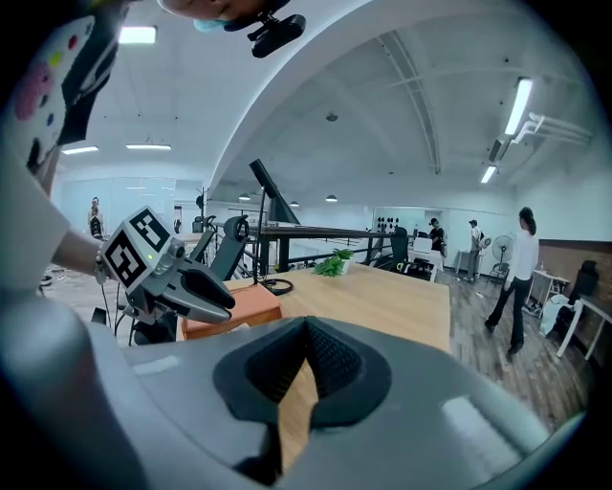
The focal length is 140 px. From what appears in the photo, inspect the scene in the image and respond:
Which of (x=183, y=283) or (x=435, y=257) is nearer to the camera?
(x=183, y=283)

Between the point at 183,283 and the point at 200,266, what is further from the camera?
the point at 200,266

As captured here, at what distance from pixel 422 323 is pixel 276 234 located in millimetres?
874

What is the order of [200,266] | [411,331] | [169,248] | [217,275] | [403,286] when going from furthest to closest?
[217,275] > [403,286] > [411,331] > [200,266] > [169,248]

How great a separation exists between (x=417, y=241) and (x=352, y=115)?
288.3cm

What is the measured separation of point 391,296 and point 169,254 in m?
0.77

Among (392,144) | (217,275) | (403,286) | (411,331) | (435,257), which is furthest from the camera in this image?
(392,144)

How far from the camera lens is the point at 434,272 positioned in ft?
6.30

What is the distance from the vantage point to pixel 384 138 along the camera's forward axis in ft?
9.55

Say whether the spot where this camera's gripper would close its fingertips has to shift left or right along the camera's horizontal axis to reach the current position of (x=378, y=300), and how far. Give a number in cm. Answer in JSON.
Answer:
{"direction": "right", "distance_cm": 31.8}

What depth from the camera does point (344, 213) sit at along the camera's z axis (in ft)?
19.52

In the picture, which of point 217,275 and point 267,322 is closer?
point 267,322

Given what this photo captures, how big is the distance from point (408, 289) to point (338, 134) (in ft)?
12.84

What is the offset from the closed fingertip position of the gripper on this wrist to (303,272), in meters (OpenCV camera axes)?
(-0.001, 0.115, 0.788)

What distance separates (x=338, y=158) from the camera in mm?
4246

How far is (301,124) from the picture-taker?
287.0cm

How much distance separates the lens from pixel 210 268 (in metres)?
1.00

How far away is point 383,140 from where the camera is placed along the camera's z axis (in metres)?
2.99

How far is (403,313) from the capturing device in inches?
17.80

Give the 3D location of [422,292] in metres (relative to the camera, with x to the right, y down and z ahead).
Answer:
(0.614, 0.247, 0.620)

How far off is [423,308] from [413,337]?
8.81 inches

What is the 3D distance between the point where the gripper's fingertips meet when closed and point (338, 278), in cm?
74.2

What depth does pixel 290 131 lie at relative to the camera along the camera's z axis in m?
3.12

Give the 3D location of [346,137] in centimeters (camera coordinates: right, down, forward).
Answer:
(108.1, -280.2, 318.3)

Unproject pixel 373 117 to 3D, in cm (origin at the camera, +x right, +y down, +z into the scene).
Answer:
(144.6, -270.8, 230.6)

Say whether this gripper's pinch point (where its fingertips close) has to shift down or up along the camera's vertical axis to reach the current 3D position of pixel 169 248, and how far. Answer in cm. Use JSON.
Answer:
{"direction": "up", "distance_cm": 4.9}

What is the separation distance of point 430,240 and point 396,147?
2804 mm
